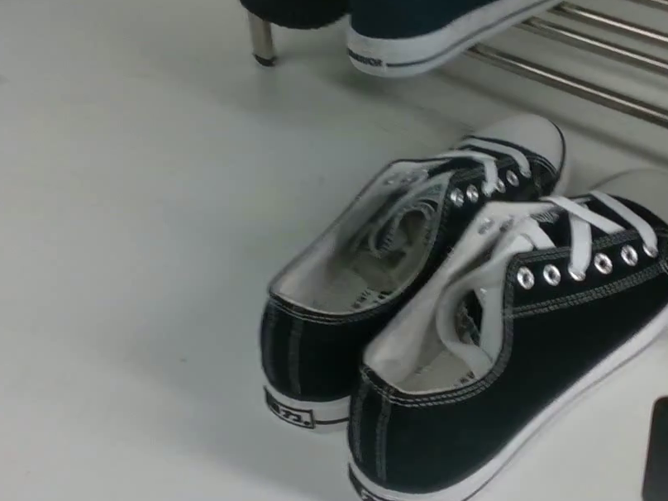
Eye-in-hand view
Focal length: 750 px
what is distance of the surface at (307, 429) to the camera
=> roughly 37.6 centimeters
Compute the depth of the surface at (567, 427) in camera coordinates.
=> roughly 36.5 centimeters
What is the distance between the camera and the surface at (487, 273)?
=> roughly 35.2 centimeters
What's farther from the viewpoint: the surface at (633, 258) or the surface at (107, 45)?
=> the surface at (107, 45)
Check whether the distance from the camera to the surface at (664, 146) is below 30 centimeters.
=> no
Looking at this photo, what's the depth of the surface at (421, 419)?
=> roughly 29.2 centimeters
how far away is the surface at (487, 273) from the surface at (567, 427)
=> roughly 9.1 centimeters
